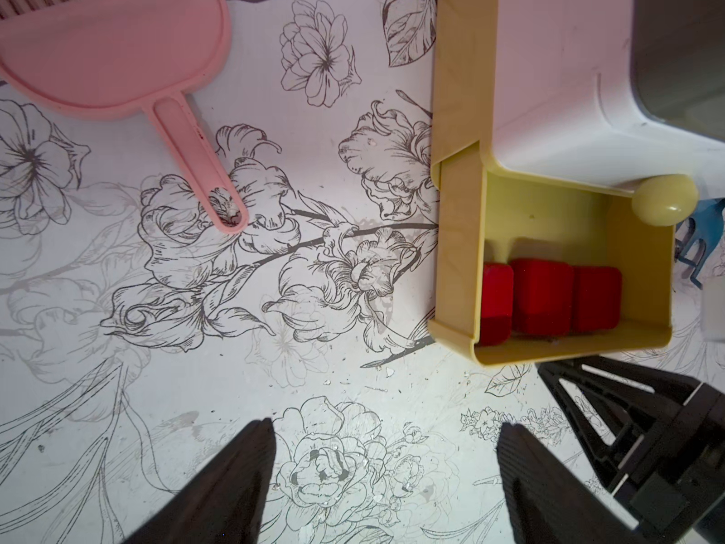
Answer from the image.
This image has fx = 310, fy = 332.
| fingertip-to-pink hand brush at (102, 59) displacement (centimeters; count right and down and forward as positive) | [-15.5, -10.8, 13.3] |
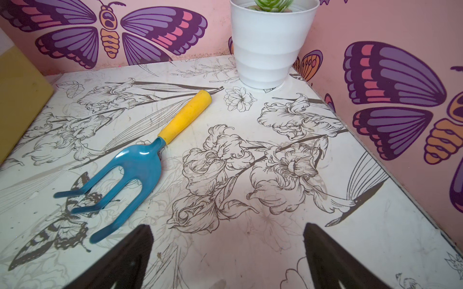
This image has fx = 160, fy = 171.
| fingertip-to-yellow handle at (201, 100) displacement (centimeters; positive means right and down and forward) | [-4.1, -2.9, 18.6] |
